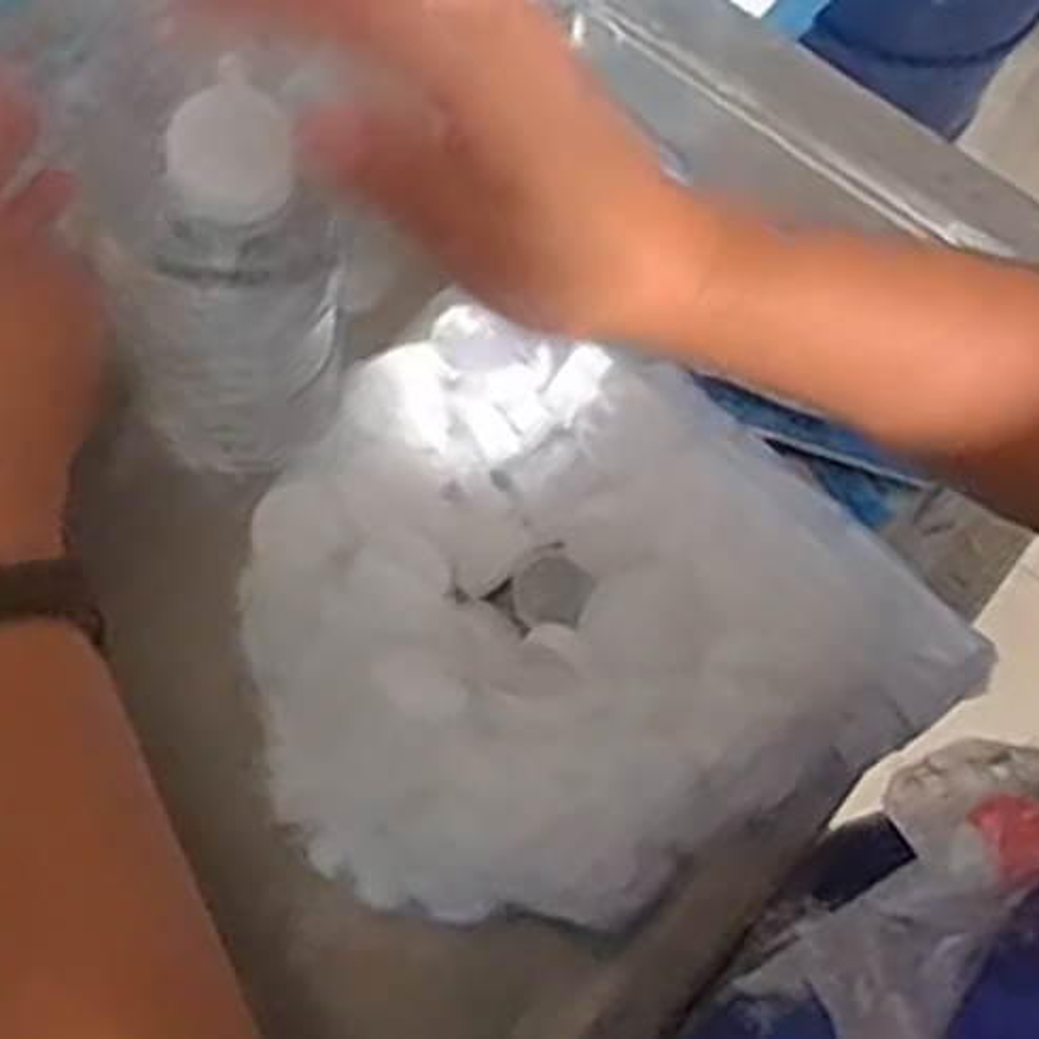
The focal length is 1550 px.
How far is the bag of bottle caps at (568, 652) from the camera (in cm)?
51.0
